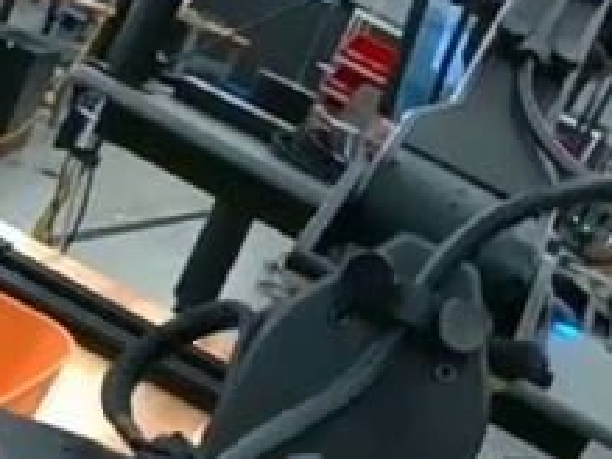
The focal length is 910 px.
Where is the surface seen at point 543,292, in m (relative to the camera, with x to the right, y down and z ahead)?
(0.076, 0.020, 0.287)

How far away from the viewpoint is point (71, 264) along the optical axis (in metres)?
0.842

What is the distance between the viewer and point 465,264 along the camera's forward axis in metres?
0.223

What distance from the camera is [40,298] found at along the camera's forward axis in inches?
28.38

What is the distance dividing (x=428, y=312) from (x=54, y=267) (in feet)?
2.144

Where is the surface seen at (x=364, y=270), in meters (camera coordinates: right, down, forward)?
(0.014, 0.010, 0.213)

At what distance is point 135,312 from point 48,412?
0.229 m

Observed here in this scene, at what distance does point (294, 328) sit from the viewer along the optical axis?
20.9cm

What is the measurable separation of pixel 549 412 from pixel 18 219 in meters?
3.059

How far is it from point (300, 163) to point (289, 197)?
98 millimetres

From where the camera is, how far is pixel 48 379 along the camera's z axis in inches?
17.59

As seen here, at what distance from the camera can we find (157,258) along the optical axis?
12.522 feet

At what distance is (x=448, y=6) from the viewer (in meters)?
1.015

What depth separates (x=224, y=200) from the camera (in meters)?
1.073

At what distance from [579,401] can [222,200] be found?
47.2 cm

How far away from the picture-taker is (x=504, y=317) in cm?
28.3

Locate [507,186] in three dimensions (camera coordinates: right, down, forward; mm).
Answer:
(70, -14, 315)

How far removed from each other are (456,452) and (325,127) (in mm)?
1033

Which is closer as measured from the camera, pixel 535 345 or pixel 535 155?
pixel 535 345
